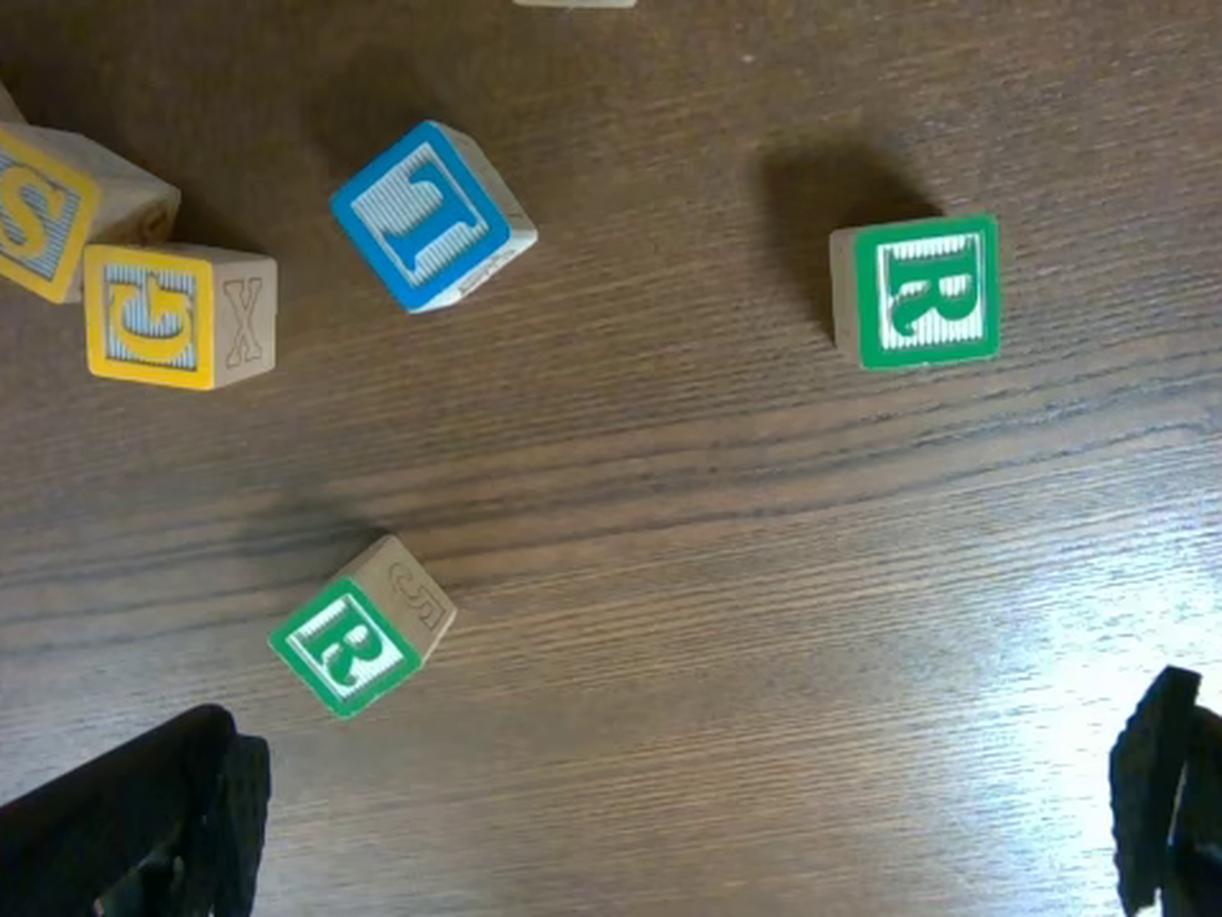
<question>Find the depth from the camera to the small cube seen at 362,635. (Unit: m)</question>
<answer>0.206 metres.</answer>
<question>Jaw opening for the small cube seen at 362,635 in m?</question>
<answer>0.040 metres.</answer>
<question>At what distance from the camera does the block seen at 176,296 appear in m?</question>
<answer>0.186 metres.</answer>
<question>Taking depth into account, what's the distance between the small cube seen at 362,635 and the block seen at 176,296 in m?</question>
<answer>0.091 metres.</answer>
